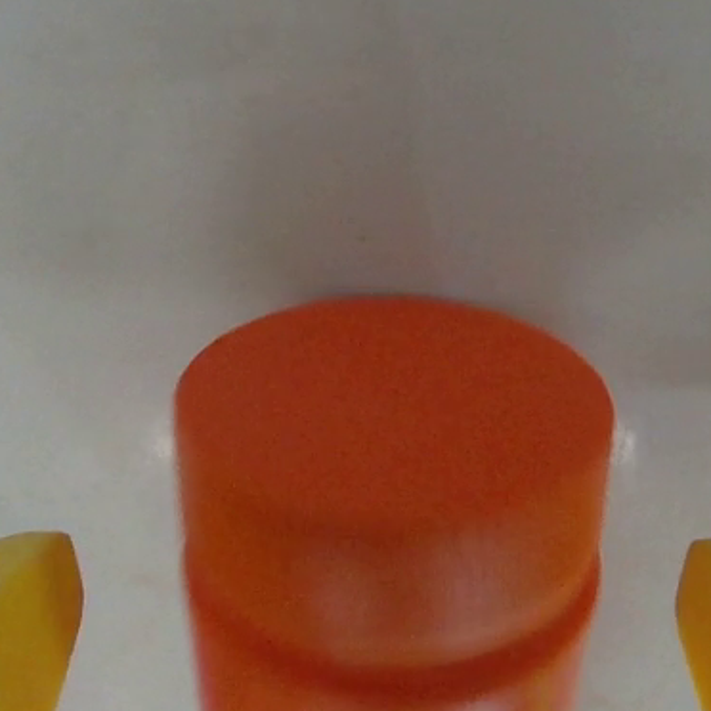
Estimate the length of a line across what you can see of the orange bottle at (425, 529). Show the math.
Actual size ≈ 4.8 cm
Endpoints: (186, 529), (599, 529)
Apparent size = 599 − 186 = 413 px
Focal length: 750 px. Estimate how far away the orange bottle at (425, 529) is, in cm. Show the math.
Depth = focal length × actual size ÷ apparent size = 750 × 4.8 ÷ 413 = 8.7 cm
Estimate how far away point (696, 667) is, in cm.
9.0
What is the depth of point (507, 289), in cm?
10.8
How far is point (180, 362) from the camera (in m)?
0.122
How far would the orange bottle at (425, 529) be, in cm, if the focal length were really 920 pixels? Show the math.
Depth = focal length × actual size ÷ apparent size = 920 × 4.8 ÷ 413 = 10.7 cm
